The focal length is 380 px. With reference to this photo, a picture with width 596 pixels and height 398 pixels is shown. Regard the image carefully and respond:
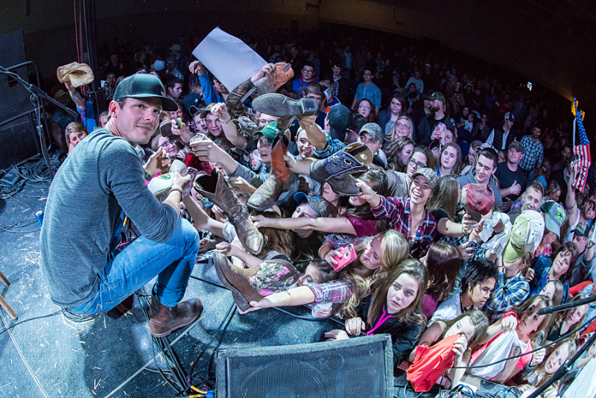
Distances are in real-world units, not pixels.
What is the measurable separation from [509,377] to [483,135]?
7.03 ft

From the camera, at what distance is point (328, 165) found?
6.79ft

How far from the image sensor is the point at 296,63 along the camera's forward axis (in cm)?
477

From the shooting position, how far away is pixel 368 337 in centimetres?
190

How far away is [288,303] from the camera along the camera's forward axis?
213 centimetres

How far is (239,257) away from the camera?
2.29 m

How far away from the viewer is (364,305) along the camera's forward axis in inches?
91.7

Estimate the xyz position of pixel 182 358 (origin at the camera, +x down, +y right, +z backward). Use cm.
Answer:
(86, -63, -207)

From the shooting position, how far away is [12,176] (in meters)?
3.49

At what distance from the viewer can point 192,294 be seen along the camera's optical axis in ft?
7.84

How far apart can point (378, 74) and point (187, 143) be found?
2924mm

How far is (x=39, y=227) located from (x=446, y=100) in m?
3.77

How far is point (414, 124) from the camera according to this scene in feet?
11.5

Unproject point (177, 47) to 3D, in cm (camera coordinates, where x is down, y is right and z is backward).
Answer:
(-197, -157, -496)

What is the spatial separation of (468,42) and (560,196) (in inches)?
76.4

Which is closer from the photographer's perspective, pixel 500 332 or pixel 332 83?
pixel 500 332

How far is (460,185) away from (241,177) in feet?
4.94

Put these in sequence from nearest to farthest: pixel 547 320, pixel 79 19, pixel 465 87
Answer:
pixel 547 320 < pixel 79 19 < pixel 465 87

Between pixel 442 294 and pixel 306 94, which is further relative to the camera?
pixel 306 94

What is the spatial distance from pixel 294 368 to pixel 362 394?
0.37 meters

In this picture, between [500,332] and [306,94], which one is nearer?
[500,332]

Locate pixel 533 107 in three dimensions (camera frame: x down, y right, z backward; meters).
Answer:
(-0.93, 2.39, -3.88)

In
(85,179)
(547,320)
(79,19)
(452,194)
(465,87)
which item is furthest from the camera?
(465,87)
